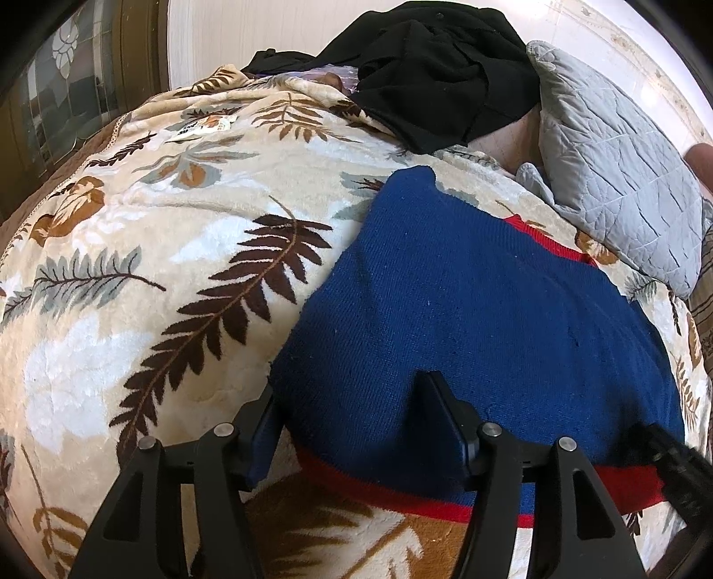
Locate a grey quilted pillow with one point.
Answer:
(615, 174)

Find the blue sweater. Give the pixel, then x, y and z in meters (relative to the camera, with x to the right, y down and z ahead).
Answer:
(481, 312), at (0.073, 0.003, 0.147)

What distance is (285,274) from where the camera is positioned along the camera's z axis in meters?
0.17

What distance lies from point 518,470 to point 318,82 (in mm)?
520

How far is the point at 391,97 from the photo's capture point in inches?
13.06

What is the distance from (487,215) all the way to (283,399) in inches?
9.24

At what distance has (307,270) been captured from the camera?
0.17 m

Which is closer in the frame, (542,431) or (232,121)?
(542,431)

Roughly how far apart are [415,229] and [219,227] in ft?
0.47

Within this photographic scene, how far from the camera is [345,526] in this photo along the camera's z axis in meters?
0.10

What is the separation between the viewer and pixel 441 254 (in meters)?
0.16

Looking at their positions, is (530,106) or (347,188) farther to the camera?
(530,106)

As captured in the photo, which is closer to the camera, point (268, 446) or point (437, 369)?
point (268, 446)

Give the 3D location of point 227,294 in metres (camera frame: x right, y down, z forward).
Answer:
(-0.078, -0.007, 0.154)

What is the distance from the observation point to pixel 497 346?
13.6 centimetres

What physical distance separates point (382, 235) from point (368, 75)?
1.401 ft

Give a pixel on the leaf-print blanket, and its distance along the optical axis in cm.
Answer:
(147, 250), 16.1 cm

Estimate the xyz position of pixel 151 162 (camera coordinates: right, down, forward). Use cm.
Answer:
(-25.6, -18.1, 23.7)

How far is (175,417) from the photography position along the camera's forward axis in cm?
10.7

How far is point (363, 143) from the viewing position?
0.32 m

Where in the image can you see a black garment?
(437,67)
